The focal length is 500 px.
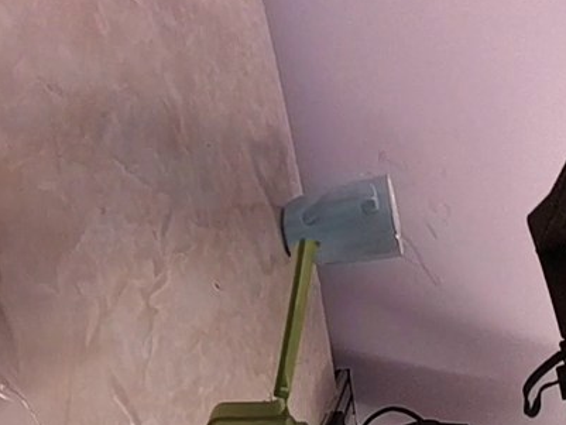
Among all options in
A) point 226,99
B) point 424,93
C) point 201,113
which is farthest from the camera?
point 424,93

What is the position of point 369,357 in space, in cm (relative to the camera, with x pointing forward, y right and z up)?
(69.0, 12.6, -20.7)

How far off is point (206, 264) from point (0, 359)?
0.592 feet

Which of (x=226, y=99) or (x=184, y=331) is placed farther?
(x=226, y=99)

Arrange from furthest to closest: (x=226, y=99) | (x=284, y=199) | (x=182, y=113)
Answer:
(x=284, y=199) > (x=226, y=99) > (x=182, y=113)

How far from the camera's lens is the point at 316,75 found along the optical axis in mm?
687

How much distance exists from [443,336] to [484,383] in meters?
0.10

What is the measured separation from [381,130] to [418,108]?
60 mm

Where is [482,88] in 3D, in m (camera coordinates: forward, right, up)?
(0.630, 0.271, 0.169)

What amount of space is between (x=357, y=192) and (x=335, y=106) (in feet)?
0.87

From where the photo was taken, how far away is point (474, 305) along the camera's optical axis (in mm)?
649

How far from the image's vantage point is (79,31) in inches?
8.76

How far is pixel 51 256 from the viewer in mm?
180

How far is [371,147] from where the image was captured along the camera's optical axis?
675mm

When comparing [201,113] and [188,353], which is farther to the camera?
[201,113]

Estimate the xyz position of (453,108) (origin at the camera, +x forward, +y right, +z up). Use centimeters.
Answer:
(64.2, 23.2, 14.2)

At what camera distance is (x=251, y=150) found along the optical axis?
1.485ft

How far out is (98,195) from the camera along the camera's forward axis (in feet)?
0.71

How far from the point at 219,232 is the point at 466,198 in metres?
0.42

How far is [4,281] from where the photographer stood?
0.15 meters

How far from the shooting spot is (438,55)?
2.109 feet

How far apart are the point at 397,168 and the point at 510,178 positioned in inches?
6.17

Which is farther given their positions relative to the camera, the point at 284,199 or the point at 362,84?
the point at 362,84
